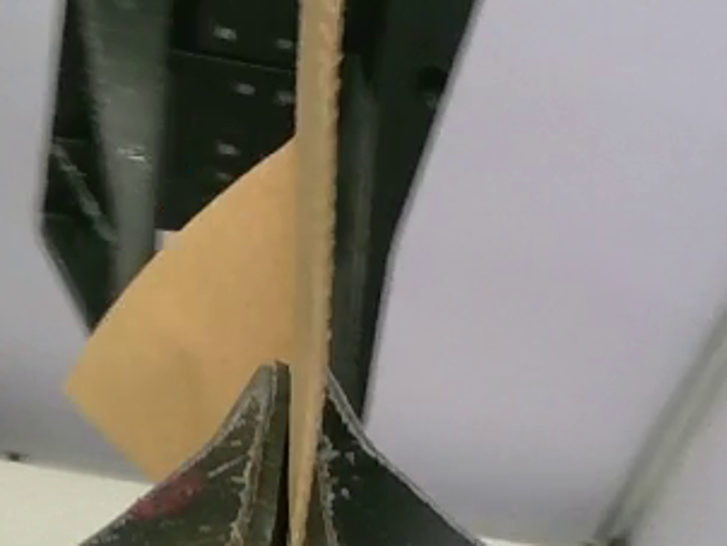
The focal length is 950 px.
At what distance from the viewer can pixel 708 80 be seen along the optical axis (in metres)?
0.840

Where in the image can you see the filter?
[234, 287]

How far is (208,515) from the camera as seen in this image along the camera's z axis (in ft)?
0.284

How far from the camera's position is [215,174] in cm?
23.3

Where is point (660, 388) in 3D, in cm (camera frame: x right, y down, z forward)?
(30.9, 12.0, 100.2)

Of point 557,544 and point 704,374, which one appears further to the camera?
point 557,544

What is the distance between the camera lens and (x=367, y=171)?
0.661ft

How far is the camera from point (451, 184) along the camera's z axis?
84.3cm

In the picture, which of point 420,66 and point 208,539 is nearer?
point 208,539

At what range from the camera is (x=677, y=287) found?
942 mm

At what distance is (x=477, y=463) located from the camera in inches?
39.56

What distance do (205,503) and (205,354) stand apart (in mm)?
73

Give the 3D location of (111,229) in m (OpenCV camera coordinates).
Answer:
(-0.051, -0.009, 0.188)

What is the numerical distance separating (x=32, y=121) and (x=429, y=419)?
19.01 inches

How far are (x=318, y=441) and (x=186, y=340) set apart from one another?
0.061m

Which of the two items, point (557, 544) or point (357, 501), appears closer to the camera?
point (357, 501)

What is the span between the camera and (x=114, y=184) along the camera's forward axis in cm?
18.5
